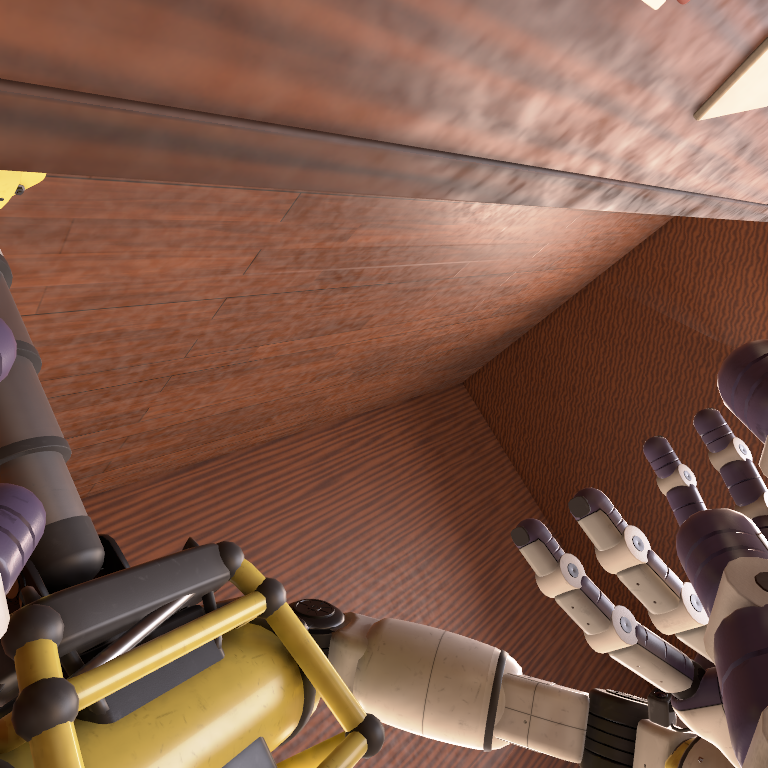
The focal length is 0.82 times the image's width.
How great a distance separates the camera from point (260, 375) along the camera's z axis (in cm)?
305.0

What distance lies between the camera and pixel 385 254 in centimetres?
256.8

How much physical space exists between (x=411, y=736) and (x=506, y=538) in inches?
71.43

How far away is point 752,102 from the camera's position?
73.6 cm

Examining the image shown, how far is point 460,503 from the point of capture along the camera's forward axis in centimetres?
499.2

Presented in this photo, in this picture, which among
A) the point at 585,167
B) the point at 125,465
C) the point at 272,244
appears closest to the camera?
the point at 585,167

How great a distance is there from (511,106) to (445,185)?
0.081m

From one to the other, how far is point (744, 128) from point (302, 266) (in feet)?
5.412

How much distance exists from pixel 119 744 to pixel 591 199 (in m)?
0.792

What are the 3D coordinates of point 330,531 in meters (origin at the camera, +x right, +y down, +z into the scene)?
(-0.345, 0.952, 4.116)

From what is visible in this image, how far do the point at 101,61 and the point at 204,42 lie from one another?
0.158 ft

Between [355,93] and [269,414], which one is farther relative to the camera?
[269,414]

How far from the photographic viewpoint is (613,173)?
29.05 inches

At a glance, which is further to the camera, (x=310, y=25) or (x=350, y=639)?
(x=350, y=639)

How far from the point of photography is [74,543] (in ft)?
2.653

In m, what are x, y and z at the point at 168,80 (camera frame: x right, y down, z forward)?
(-0.105, -0.148, 0.311)

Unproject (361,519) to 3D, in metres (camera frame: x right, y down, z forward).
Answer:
(-0.152, 0.918, 4.320)

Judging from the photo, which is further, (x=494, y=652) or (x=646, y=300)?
(x=646, y=300)

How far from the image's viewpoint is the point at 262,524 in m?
3.846

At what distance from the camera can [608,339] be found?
490.0cm

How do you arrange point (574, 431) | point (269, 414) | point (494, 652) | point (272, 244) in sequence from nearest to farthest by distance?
point (494, 652), point (272, 244), point (269, 414), point (574, 431)

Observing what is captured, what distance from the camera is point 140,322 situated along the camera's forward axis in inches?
81.42

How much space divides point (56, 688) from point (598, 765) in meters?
0.694
